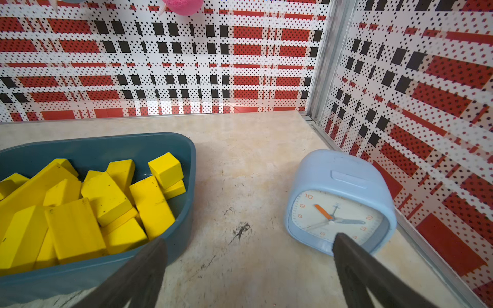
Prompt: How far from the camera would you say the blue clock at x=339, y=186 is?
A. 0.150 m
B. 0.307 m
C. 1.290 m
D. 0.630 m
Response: A

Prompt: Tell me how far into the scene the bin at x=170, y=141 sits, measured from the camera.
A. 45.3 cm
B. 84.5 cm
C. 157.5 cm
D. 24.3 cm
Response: D

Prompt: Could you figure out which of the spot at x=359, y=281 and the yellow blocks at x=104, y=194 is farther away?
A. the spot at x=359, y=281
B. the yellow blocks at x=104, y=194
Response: B

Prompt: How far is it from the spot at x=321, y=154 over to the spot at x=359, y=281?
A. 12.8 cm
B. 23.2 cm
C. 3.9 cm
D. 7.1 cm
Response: A

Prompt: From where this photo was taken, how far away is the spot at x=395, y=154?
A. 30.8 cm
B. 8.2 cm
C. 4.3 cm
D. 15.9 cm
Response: A

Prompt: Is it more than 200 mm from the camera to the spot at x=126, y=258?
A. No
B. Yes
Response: A

